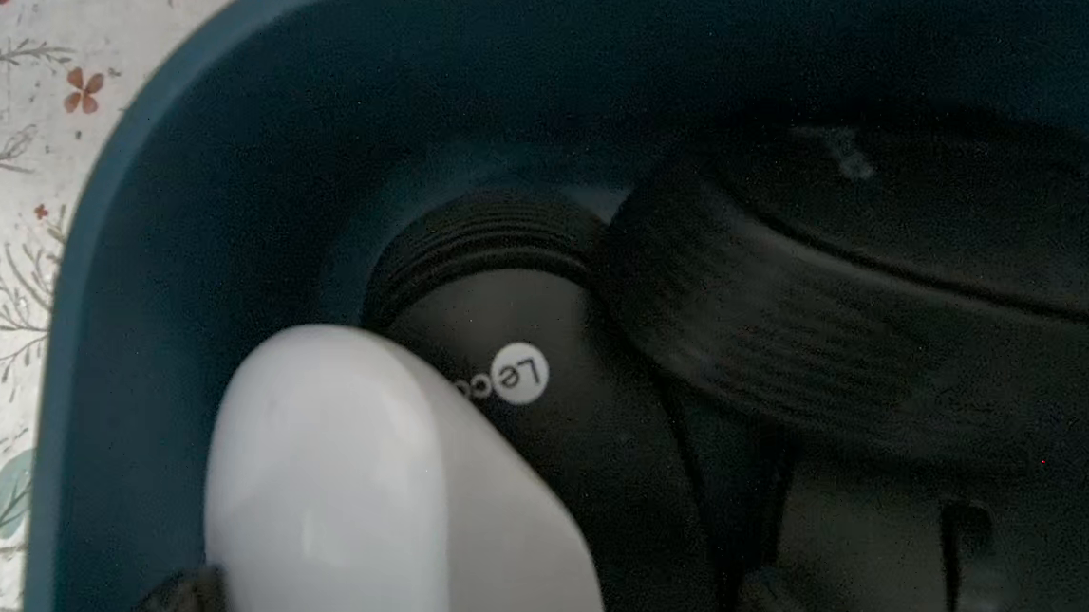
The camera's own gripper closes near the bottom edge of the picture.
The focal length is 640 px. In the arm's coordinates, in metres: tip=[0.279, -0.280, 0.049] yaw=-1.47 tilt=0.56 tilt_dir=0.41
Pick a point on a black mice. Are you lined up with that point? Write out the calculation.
Black mice: pixel (596, 431)
Where the gripper would land: (471, 601)
Offset right in the image ≈ 0.018 m
Offset up in the image ≈ 0.021 m
Image right, in the arm's axes = (cos(yaw), sin(yaw)) = (cos(-1.47), sin(-1.47)) = (0.101, -0.995)
Image up, in the arm's axes = (-sin(yaw), cos(yaw)) = (0.995, 0.101)
Move = offset right * image right + offset up * image up = 0.018 * (0.101, -0.995) + 0.021 * (0.995, 0.101) = (0.023, -0.016) m
Target = tip + move = (0.279, -0.280) + (0.023, -0.016) = (0.302, -0.296) m
Length of the move = sqrt(0.023^2 + (-0.016)^2) = 0.028 m
Lined up (within 0.02 m)? 0.028 >= 0.02, so no
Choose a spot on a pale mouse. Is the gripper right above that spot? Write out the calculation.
Pale mouse: pixel (407, 559)
Where the gripper would land: (471, 601)
Offset right in the image ≈ -0.005 m
Offset up in the image ≈ 0.012 m
Image right, in the arm's axes = (cos(yaw), sin(yaw)) = (cos(-1.47), sin(-1.47)) = (0.101, -0.995)
Image up, in the arm's axes = (-sin(yaw), cos(yaw)) = (0.995, 0.101)
Move = offset right * image right + offset up * image up = -0.005 * (0.101, -0.995) + 0.012 * (0.995, 0.101) = (0.011, 0.006) m
Target = tip + move = (0.279, -0.280) + (0.011, 0.006) = (0.290, -0.274) m
Length of the move = sqrt(0.011^2 + 0.006^2) = 0.013 m
Lined up (within 0.02 m)? 0.013 < 0.02, so yes
